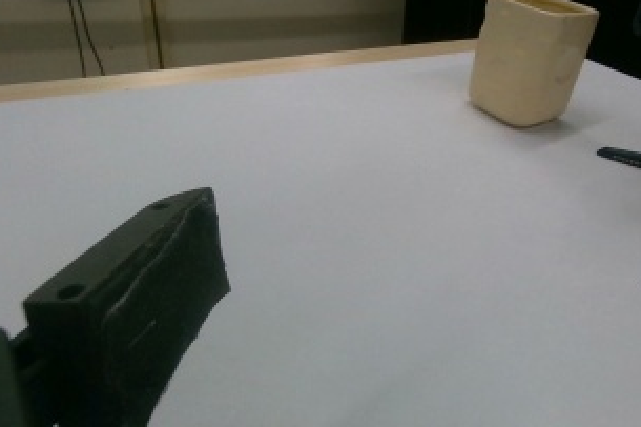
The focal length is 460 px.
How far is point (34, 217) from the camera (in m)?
0.25
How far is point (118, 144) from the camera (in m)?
0.33
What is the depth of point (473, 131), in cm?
41.9
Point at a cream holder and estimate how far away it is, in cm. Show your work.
Position in the image: (528, 55)
Endpoints: (478, 44), (579, 74)
Size in the image = √((579 - 478)² + (74 - 44)²) = 105 px
Actual size ≈ 9.8 cm
Depth = focal length × actual size / size in the image = 460 × 9.8 / 105 = 42.9 cm
